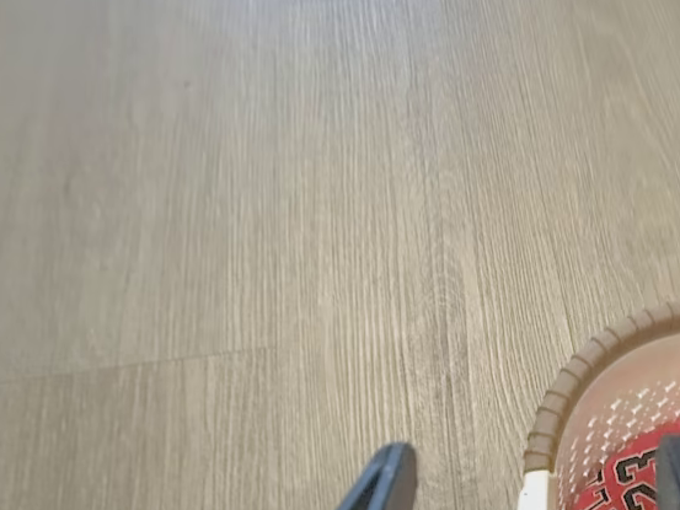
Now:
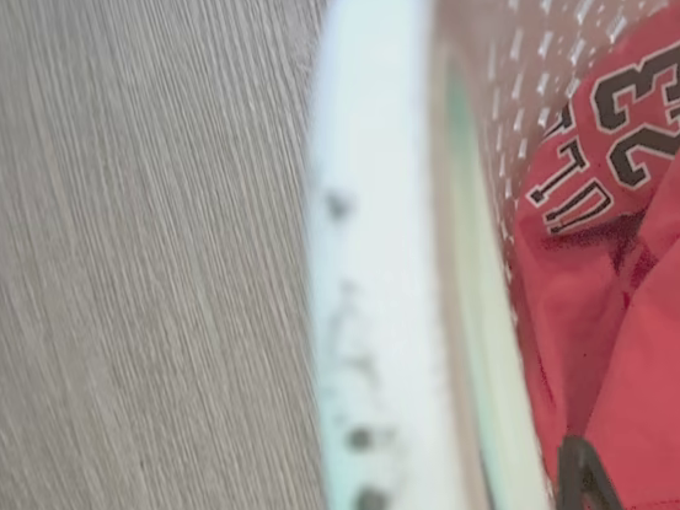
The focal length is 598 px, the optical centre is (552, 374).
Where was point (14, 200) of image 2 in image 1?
out of view
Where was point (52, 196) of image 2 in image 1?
out of view
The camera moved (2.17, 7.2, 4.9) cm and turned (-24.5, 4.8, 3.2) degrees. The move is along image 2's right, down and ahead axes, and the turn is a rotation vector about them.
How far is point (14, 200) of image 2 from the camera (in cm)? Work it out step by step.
In image 1: out of view, so can't triangulate
Estimated depth ≈ 28.1 cm
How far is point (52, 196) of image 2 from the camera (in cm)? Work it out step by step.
In image 1: out of view, so can't triangulate
Estimated depth ≈ 28.3 cm
